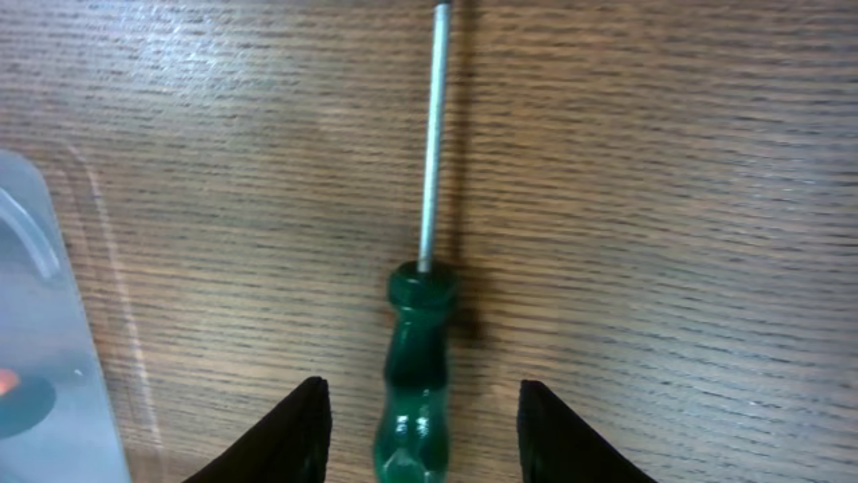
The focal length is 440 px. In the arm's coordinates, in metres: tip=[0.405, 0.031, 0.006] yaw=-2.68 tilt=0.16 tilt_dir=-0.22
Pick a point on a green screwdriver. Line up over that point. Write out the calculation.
Green screwdriver: pixel (412, 436)
Where the gripper would land: (425, 390)
Offset right in the picture ≈ -0.003 m
Offset up in the picture ≈ -0.012 m
Picture right, in the arm's axes = (cos(yaw), sin(yaw)) = (cos(-2.68), sin(-2.68)) = (-0.895, -0.445)
Picture up, in the arm's axes = (-sin(yaw), cos(yaw)) = (0.445, -0.895)
Move = offset right × picture right + offset up × picture up = -0.003 × (-0.895, -0.445) + (-0.012) × (0.445, -0.895) = (-0.003, 0.012) m
New position = tip + move = (0.405, 0.031) + (-0.003, 0.012) = (0.402, 0.043) m
Length of the move = √((-0.003)² + 0.012²) = 0.012 m
Lined up already (within 0.02 m)? 0.012 < 0.02, so yes
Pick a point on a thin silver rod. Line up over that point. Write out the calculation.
Thin silver rod: pixel (439, 22)
Where the gripper would land: (425, 390)
Offset right in the picture ≈ 0.001 m
Offset up in the picture ≈ 0.076 m
Picture right, in the arm's axes = (cos(yaw), sin(yaw)) = (cos(-2.68), sin(-2.68)) = (-0.895, -0.445)
Picture up, in the arm's axes = (-sin(yaw), cos(yaw)) = (0.445, -0.895)
Move = offset right × picture right + offset up × picture up = 0.001 × (-0.895, -0.445) + 0.076 × (0.445, -0.895) = (0.033, -0.068) m
New position = tip + move = (0.405, 0.031) + (0.033, -0.068) = (0.438, -0.037) m
Length of the move = √(0.033² + (-0.068)²) = 0.076 m
Lined up already (within 0.02 m)? 0.076 ≥ 0.02, so no
